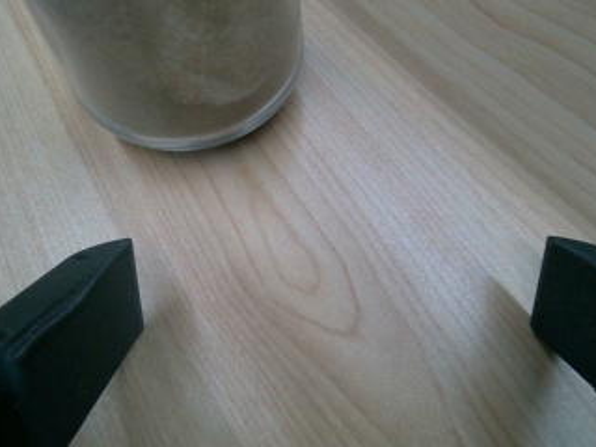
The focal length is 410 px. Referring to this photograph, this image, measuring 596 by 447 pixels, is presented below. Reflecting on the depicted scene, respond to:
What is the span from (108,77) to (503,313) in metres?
0.14

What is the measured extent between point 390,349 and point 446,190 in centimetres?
5.9

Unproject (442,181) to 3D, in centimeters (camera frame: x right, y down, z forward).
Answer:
(5.1, -1.5, 14.5)

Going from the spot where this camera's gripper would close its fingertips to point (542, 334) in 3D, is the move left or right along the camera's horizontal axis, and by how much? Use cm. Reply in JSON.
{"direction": "right", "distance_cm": 4.8}

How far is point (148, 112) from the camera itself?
0.420 ft

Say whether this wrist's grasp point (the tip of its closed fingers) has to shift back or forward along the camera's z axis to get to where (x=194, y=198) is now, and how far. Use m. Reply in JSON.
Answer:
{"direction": "forward", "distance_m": 0.031}

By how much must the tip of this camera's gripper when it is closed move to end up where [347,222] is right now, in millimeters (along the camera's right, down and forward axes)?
(8, -7, 26)

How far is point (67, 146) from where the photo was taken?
0.502 ft

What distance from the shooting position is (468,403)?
0.11 metres

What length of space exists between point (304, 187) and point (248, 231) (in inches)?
1.01

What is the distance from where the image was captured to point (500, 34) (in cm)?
17.7

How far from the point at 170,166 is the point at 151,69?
0.04m

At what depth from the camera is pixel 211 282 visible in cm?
13.0

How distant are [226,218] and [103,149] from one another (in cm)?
5.7

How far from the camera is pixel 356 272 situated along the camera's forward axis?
0.428 feet

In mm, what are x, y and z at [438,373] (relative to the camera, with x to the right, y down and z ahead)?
(41, 44, 117)

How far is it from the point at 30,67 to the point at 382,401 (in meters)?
0.19

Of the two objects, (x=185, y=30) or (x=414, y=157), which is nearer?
(x=185, y=30)

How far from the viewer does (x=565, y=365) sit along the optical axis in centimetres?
11.6

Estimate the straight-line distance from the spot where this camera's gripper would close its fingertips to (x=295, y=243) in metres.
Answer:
0.03

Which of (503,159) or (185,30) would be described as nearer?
(185,30)

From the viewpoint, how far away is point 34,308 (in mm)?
63

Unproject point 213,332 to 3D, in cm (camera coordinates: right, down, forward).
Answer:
(-2.6, 3.3, 12.3)

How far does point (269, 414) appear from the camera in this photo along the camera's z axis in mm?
113
